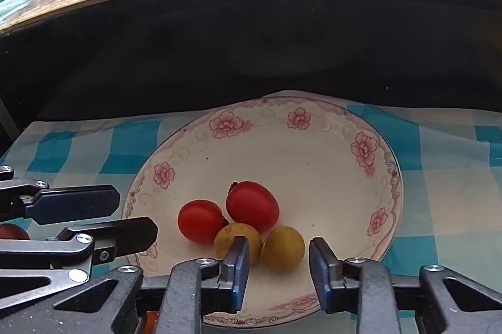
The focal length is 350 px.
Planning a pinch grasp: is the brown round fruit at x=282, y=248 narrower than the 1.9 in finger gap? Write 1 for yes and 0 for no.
1

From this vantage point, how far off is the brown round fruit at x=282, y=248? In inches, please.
about 7 in

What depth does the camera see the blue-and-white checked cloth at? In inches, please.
about 8 in

